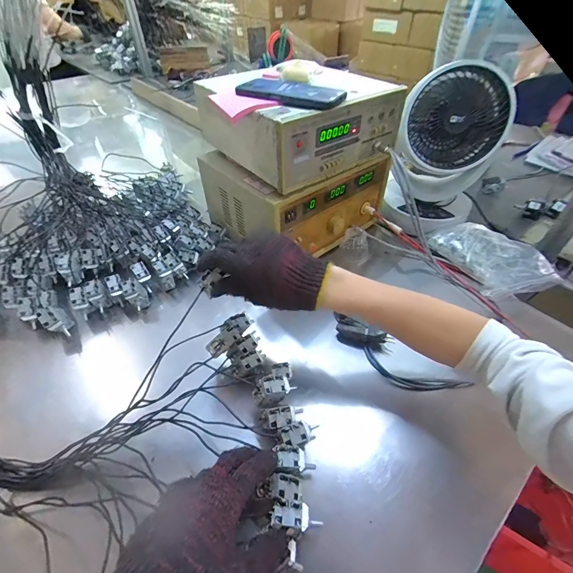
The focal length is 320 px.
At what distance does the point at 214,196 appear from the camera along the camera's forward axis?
66.3 centimetres

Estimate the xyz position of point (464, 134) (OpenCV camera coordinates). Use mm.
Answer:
(345, -293, 619)

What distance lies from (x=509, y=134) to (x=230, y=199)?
44.42 inches

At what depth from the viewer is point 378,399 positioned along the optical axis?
48.5 centimetres

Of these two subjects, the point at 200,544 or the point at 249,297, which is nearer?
the point at 200,544

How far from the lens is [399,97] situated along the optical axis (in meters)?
0.521

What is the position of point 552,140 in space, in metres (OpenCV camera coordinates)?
(0.915, -0.502, 1.098)

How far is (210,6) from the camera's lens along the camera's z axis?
1553mm

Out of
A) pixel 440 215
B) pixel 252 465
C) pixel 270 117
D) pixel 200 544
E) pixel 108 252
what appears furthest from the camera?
pixel 440 215

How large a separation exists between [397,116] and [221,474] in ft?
1.966

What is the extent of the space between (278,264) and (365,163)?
1.069ft

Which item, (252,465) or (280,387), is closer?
(252,465)

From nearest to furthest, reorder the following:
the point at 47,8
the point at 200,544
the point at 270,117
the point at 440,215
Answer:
the point at 200,544
the point at 270,117
the point at 440,215
the point at 47,8

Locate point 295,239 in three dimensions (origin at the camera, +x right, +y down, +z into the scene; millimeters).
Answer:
(17, -86, 591)

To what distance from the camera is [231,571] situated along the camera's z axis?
0.811 feet

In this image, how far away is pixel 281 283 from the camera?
393mm

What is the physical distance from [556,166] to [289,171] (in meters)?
0.944

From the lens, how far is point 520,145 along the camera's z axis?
1157 millimetres

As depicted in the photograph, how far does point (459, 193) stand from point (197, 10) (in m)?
1.628

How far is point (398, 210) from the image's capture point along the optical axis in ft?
2.348

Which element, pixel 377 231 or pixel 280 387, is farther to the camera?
pixel 377 231

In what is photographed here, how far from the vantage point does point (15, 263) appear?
60.6 centimetres

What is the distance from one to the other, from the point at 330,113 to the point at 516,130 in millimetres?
1018
